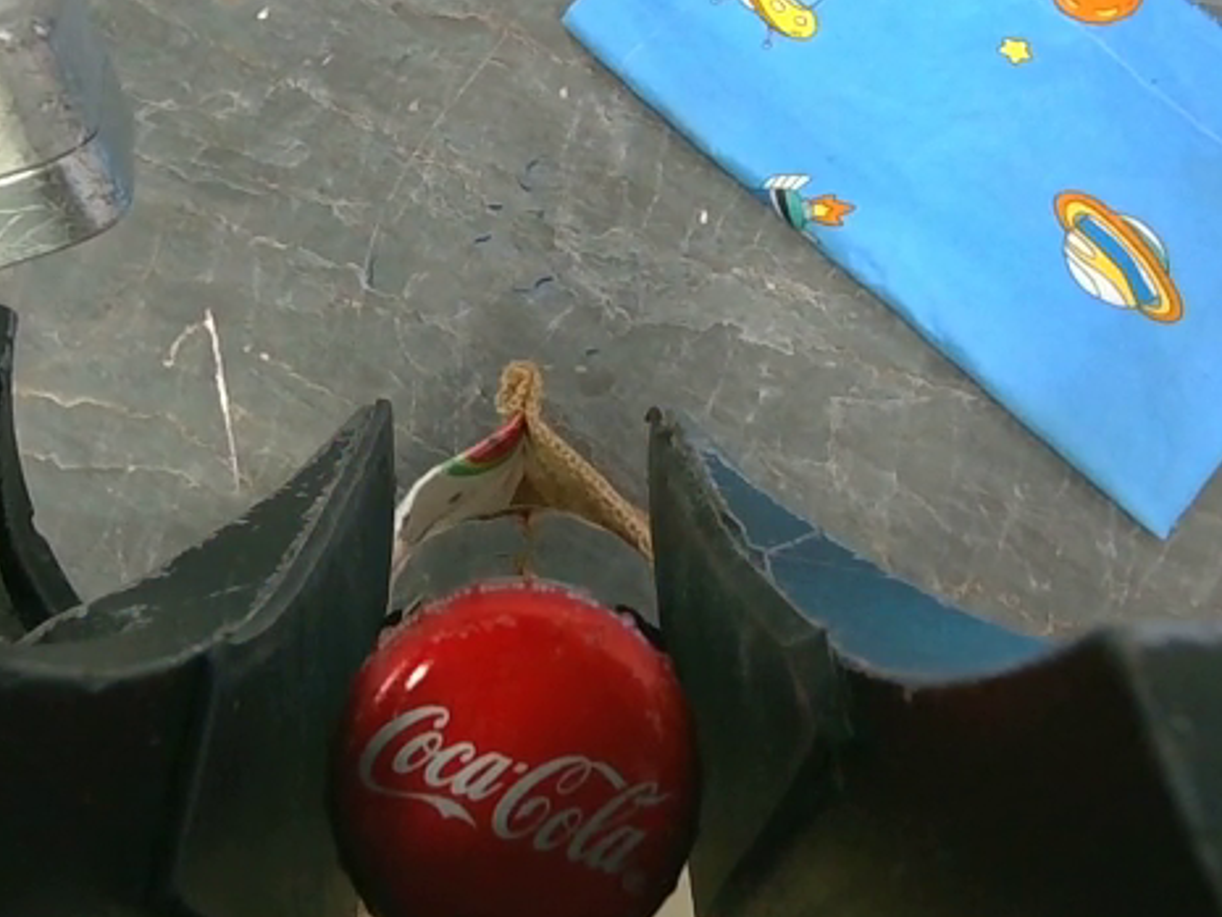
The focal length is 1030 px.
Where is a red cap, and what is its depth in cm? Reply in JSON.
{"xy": [519, 755], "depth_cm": 8.7}
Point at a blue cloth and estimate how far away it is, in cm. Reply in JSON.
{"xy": [986, 269], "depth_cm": 37.0}
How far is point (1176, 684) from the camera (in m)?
0.034
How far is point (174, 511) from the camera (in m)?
0.358
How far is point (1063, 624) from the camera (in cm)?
35.2
